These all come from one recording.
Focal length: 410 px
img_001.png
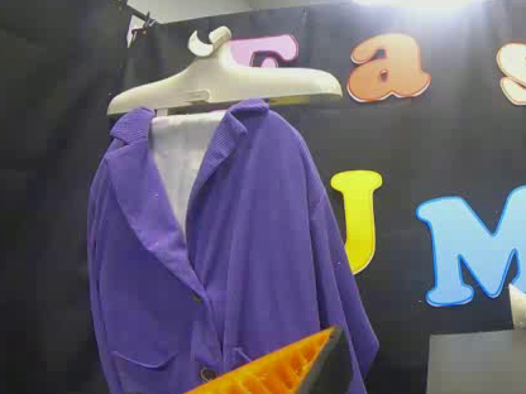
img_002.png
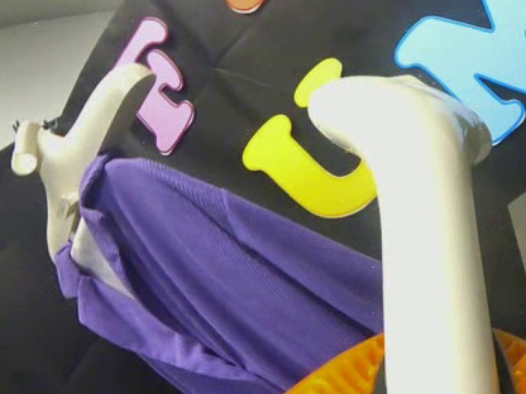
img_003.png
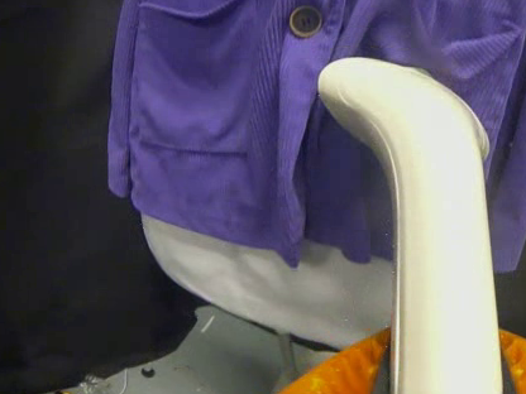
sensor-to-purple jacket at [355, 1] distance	228 mm
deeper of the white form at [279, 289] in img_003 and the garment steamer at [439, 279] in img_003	the white form
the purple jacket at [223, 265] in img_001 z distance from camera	507 mm
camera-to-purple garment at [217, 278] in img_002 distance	397 mm
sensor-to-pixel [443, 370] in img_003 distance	96 mm
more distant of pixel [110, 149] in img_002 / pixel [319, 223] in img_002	pixel [319, 223] in img_002
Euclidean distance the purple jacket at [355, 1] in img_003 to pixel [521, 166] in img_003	184 mm
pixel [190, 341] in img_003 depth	1206 mm
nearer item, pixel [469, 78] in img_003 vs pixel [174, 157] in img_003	pixel [469, 78] in img_003
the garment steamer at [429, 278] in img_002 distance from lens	113 mm
